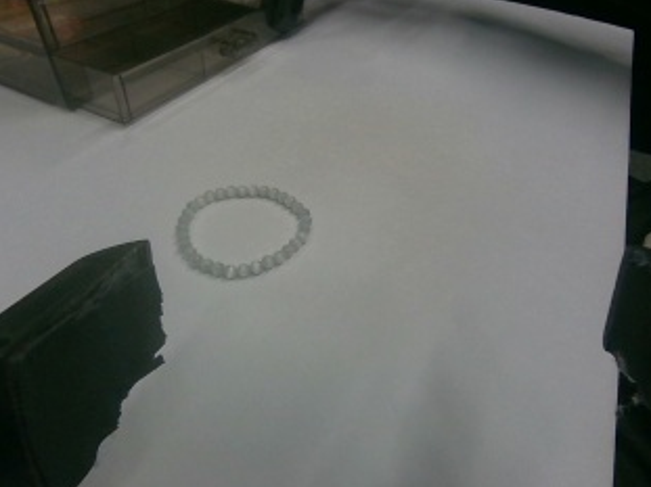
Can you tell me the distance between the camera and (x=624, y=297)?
3.17 inches

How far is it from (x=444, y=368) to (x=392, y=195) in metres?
0.107

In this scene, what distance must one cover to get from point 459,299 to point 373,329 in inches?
1.70

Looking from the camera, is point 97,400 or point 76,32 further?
point 76,32

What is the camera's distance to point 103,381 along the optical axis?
7.0cm

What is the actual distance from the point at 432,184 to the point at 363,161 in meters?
0.043

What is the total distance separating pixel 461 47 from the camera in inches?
16.33

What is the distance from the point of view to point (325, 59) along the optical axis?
14.82 inches

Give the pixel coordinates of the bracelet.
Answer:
(243, 233)

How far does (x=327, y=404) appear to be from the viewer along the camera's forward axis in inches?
6.36

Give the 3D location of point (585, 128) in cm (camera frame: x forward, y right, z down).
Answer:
(31.9, 18.7, -8.3)

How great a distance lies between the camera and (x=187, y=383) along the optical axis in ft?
0.541

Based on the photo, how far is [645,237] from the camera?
29.8 cm

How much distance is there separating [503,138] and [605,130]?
8.5 centimetres

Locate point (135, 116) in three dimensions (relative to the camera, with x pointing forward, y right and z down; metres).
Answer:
(0.291, -0.121, -0.081)

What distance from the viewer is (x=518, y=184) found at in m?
0.264

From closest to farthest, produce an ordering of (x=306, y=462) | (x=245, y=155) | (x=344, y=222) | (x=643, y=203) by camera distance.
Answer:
1. (x=306, y=462)
2. (x=344, y=222)
3. (x=245, y=155)
4. (x=643, y=203)

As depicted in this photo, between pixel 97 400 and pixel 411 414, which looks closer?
pixel 97 400
